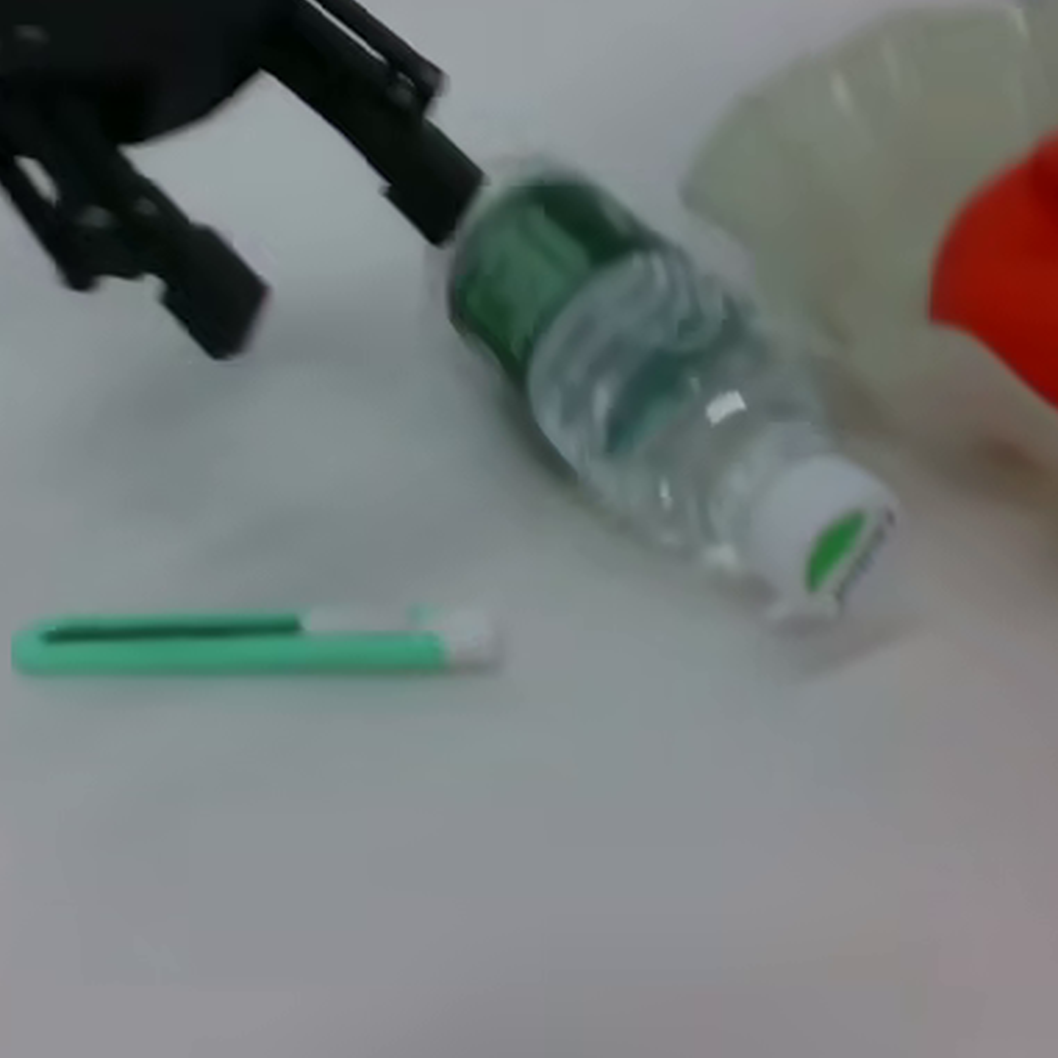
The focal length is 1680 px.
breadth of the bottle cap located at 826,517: 3 centimeters
